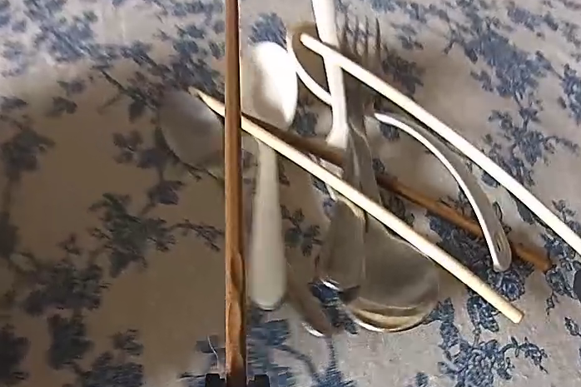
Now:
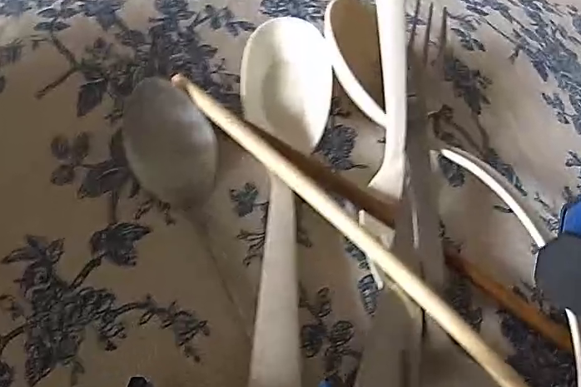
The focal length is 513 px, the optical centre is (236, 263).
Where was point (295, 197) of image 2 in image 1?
[276, 154]
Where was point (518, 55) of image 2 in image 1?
[452, 47]
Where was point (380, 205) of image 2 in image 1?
[332, 154]
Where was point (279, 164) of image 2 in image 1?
[264, 135]
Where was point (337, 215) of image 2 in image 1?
[305, 161]
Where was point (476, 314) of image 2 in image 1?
[409, 217]
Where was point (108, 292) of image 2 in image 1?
[161, 219]
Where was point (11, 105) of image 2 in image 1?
[82, 118]
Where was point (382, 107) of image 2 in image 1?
[330, 96]
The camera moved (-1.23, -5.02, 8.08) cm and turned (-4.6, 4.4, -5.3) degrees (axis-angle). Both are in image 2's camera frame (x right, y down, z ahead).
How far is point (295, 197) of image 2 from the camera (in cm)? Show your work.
Same point in image 1: (276, 154)
Lens distortion: small
Corrected for the turn = (276, 154) rotated by (4.6, -4.4, 5.3) degrees = (249, 113)
Shift in y = 113 - 197 = -84 px
Pixels from centre = 113 - 263 = -150 px
Depth = (focal length * move down - pixels from centre * move ahead) / shift = (513 * (-5.02) - (-150) * 8.08) / (-84) = (-2575.26 - (-1212)) / (-84) = -1363.26 / (-84) = 16.2 cm
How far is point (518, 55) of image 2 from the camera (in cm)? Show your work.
Same point in image 1: (452, 47)
Lens distortion: too large to triangulate
Estimated depth ~ 23.4 cm
